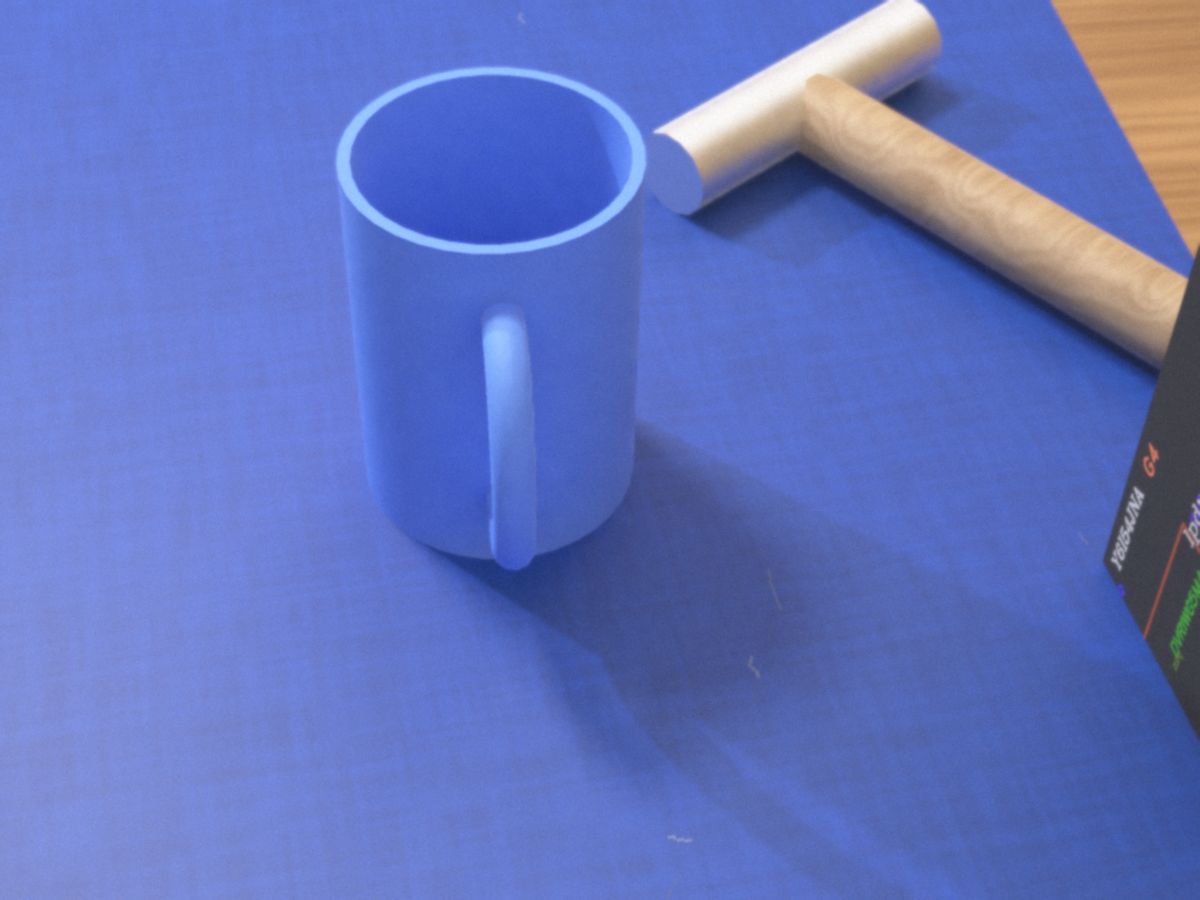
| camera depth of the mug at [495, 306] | 16.7 in |
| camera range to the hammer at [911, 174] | 22.3 in |
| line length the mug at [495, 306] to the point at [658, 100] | 8.8 in |
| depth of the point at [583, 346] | 17.5 in |
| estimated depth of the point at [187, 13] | 25.9 in |
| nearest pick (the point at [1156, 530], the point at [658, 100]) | the point at [1156, 530] |
